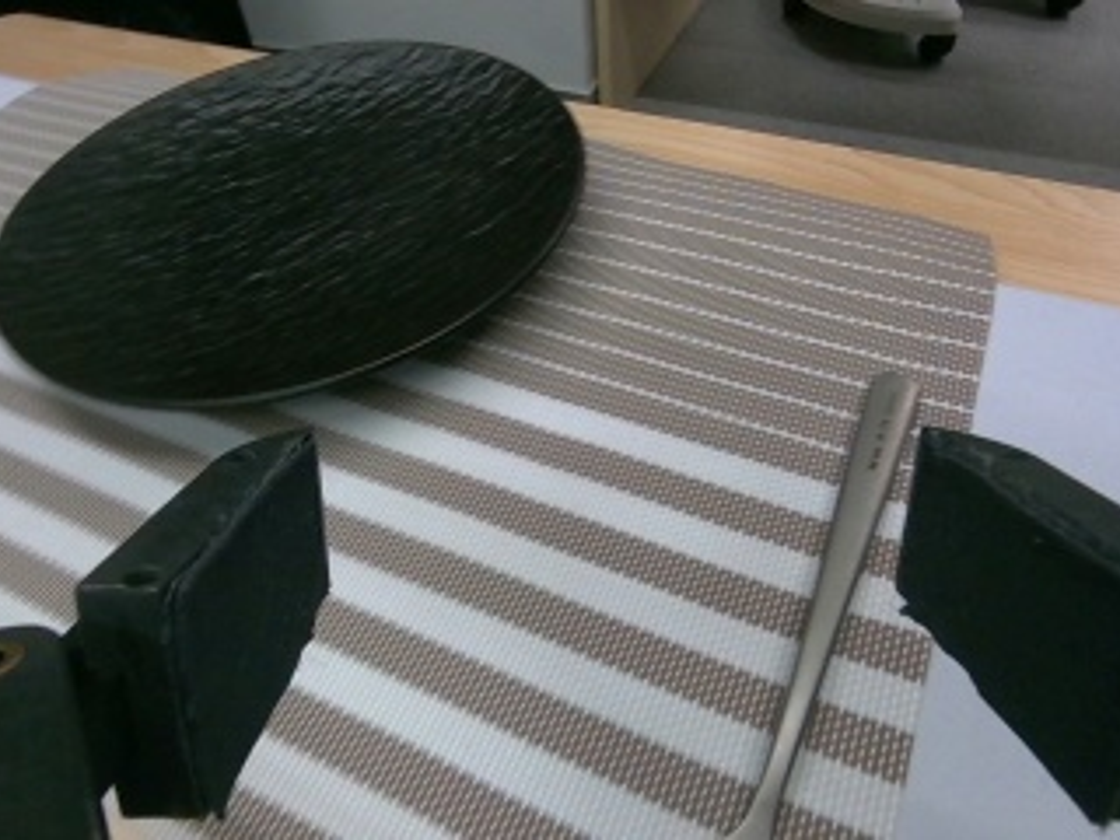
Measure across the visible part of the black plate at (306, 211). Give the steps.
Actual span ≈ 20.0 cm
Edge pixels: (0, 326), (570, 122)
Apparent span = √((570 − 0)² + (326 − 122)²) = 605 px
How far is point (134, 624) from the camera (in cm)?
6.3
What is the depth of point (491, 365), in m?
0.236
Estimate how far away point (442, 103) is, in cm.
30.3
